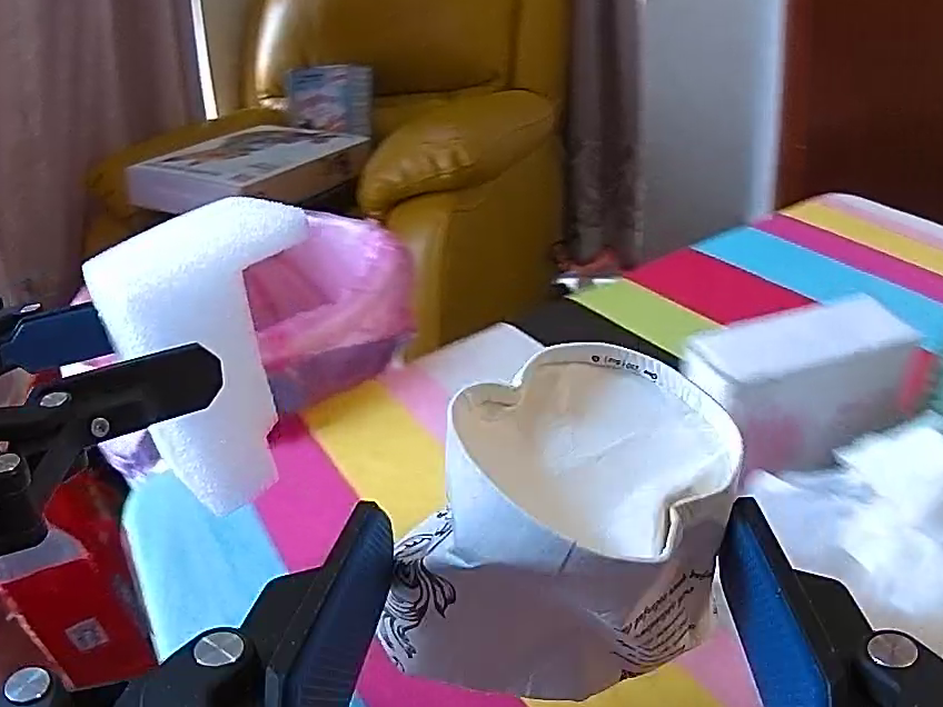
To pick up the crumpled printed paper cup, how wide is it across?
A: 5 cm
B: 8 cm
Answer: A: 5 cm
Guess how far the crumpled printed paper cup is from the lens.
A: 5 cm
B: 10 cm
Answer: B: 10 cm
